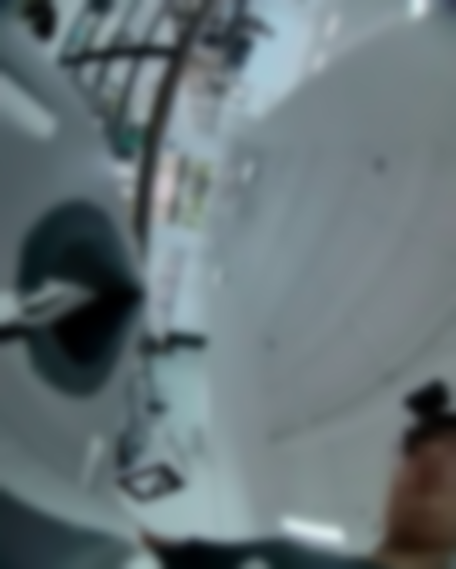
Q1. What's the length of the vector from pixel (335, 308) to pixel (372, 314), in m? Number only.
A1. 0.66

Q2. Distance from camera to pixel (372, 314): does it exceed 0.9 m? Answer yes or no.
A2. Yes

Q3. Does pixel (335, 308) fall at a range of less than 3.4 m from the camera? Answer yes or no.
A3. Yes

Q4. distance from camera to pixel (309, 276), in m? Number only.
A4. 3.14

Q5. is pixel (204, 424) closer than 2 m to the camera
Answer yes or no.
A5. No

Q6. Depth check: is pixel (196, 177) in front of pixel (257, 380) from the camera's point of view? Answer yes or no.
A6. No

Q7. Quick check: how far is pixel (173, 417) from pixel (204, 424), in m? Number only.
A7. 0.92

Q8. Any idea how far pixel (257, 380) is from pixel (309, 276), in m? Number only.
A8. 2.82

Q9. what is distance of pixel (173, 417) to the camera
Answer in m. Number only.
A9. 3.61

